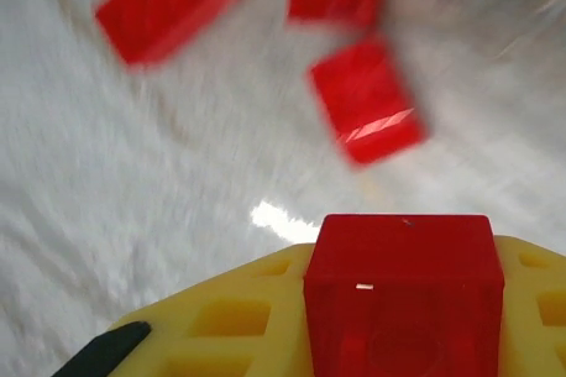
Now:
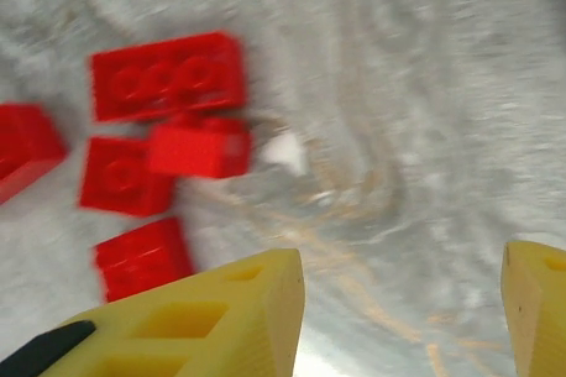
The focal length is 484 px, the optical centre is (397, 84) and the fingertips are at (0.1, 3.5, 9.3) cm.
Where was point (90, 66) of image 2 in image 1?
out of view
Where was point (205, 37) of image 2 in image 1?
out of view
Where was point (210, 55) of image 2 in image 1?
out of view
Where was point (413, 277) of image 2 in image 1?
out of view
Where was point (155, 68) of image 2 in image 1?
out of view
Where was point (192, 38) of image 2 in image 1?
out of view
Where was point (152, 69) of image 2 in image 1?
out of view
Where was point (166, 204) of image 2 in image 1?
[376, 21]
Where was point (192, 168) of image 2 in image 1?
out of view
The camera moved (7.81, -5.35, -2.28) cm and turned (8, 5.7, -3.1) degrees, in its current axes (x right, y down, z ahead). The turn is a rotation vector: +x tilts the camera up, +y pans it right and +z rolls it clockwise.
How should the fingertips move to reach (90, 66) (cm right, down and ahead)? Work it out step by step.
In image 1: out of view, so can't triangulate
Depth ≈ 21.4 cm
Right of the camera = (x − centre x) × depth ÷ focal length = (90 − 397) × 21.4 ÷ 484 = -13.6 cm
Down from the camera = (y − centre y) × depth ÷ focal length = (66 − 84) × 21.4 ÷ 484 = -0.8 cm
Offset = (right, down, depth) − fingertips = (-13.6, -0.8, 21.4) − (0.1, 3.5, 9.3) = (-13.7, -4.3, 12.1) cm
Between the fingers? no
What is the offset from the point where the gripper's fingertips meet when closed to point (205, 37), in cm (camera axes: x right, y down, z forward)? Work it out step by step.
In image 1: out of view, so can't triangulate
Depth ≈ 20.7 cm
Right of the camera = (x − centre x) × depth ÷ focal length = (205 − 397) × 20.7 ÷ 484 = -8.2 cm
Down from the camera = (y − centre y) × depth ÷ focal length = (37 − 84) × 20.7 ÷ 484 = -2.0 cm
Offset = (right, down, depth) − fingertips = (-8.2, -2.0, 20.7) − (0.1, 3.5, 9.3) = (-8.3, -5.5, 11.4) cm
Between the fingers? no
